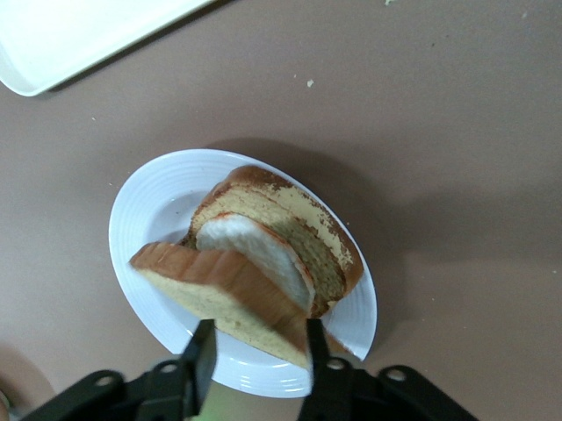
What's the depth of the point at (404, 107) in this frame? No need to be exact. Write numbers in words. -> Nineteen centimetres.
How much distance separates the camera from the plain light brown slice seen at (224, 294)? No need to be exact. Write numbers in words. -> Fifteen centimetres.
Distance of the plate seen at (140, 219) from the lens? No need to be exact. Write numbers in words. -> Twenty-five centimetres.
